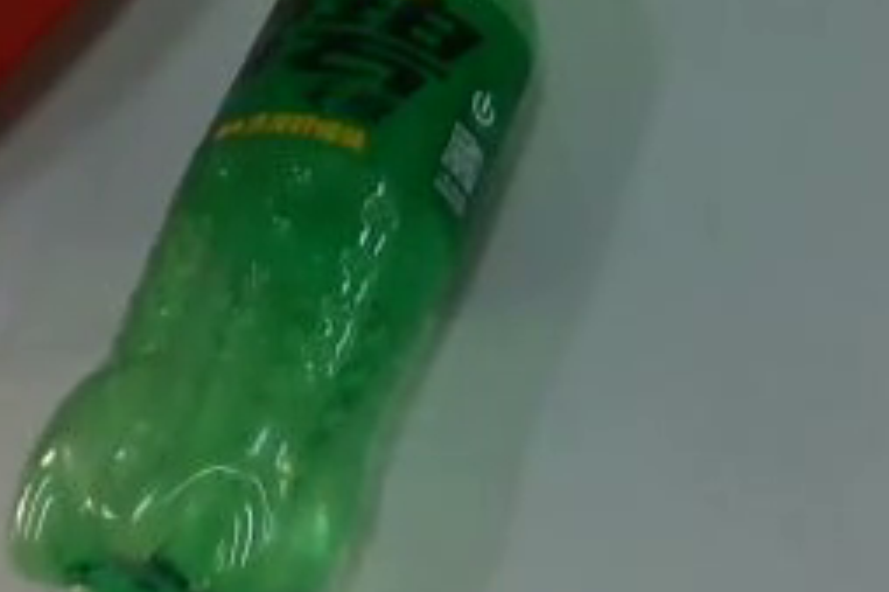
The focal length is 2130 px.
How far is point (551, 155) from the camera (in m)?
0.52
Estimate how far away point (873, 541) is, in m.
0.45
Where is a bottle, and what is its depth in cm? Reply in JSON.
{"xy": [197, 481], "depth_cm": 40.5}
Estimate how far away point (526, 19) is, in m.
0.50
